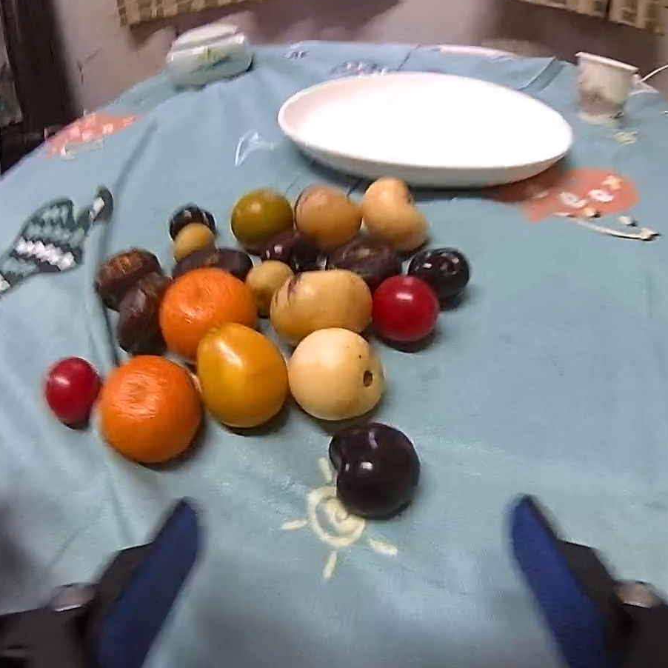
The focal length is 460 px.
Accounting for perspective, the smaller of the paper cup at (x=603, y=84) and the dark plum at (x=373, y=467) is the dark plum.
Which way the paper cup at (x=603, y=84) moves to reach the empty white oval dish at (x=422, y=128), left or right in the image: left.
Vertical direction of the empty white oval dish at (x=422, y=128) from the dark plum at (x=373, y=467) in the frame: up
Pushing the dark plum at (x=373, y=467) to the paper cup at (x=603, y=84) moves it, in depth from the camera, farther
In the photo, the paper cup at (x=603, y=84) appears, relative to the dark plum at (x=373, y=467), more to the right.
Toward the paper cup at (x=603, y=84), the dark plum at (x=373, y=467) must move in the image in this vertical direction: up.
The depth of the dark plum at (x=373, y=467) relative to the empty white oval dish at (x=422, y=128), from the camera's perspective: closer.
